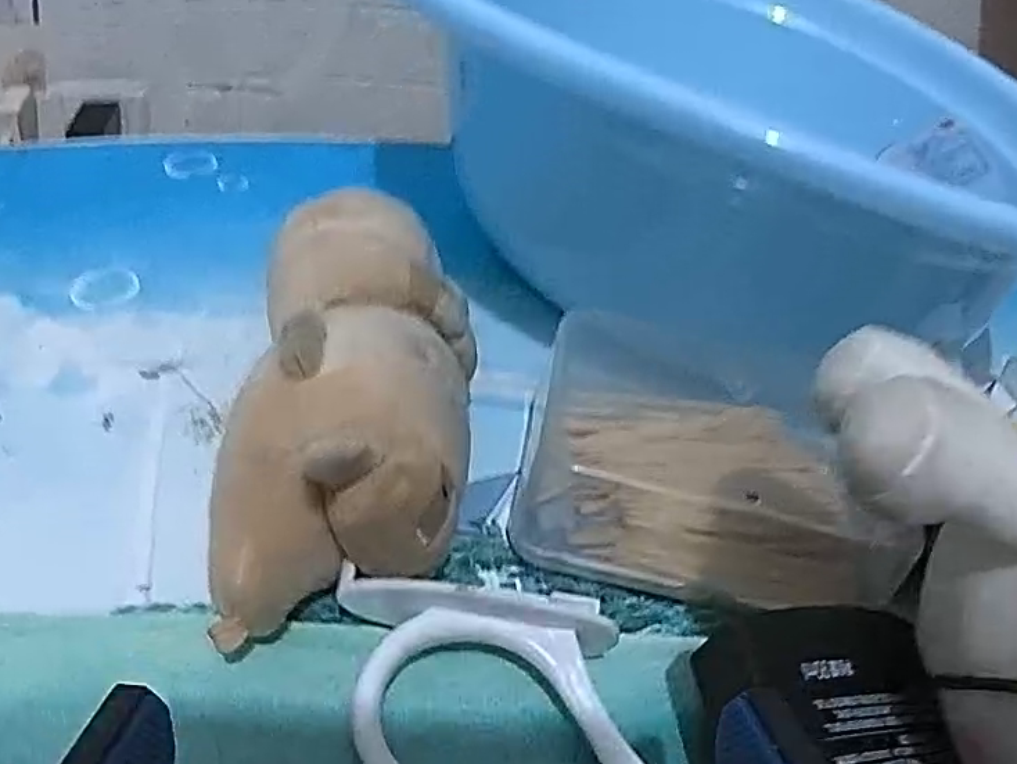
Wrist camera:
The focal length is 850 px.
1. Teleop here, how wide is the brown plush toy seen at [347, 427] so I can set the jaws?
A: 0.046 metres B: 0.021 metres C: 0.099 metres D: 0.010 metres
A
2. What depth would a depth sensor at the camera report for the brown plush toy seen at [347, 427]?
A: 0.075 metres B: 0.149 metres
B
